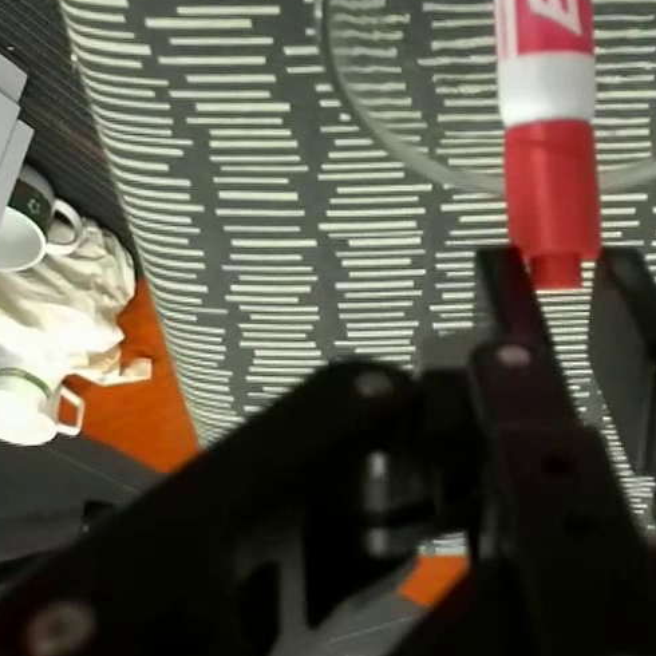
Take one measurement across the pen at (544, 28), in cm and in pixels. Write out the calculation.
Real size ≈ 1.7 cm
Edge pixels: (497, 31), (592, 26)
Size in the image = sqrt((592 - 497)^2 + (31 - 26)^2) = 95 px
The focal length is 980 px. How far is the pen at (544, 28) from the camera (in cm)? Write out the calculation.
Distance from the camera = focal length * real size / size in the image = 980 * 1.7 / 95 = 17.5 cm
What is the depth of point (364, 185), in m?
0.295
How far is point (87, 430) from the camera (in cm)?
137.4
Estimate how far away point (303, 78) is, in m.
0.266
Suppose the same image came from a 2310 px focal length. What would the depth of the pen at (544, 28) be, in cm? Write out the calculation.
Distance from the camera = focal length * real size / size in the image = 2310 * 1.7 / 95 = 41.3 cm
